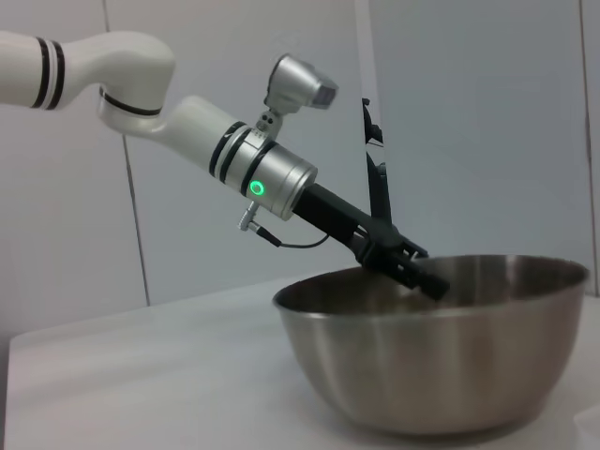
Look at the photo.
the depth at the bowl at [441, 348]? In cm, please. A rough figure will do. Approx. 35 centimetres.
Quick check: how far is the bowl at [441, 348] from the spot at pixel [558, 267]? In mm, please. Approx. 163 millimetres.
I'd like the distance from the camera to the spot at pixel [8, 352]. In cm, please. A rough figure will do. Approx. 79 centimetres.
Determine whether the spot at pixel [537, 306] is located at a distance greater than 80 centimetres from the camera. No.
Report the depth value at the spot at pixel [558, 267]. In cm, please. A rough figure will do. Approx. 46 centimetres.
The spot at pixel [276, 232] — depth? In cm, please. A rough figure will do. Approx. 95 centimetres.
